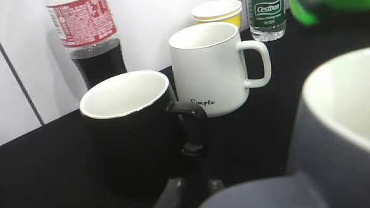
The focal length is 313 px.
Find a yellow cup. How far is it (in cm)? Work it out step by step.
Location: (216, 10)
Opposite edges: (193, 9), (241, 14)
Size in the image = √((241 - 193)² + (14 - 9)²) = 48 px
Real size ≈ 7.3 cm
Depth = focal length · real size / size in the image = 313 · 7.3 / 48 = 47.6 cm
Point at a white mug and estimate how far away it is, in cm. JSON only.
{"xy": [210, 71], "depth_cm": 33.9}
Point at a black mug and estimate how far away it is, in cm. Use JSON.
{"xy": [131, 129], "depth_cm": 25.3}
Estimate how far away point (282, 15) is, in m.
0.507
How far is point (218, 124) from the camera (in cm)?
34.5
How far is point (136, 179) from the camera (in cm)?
27.3
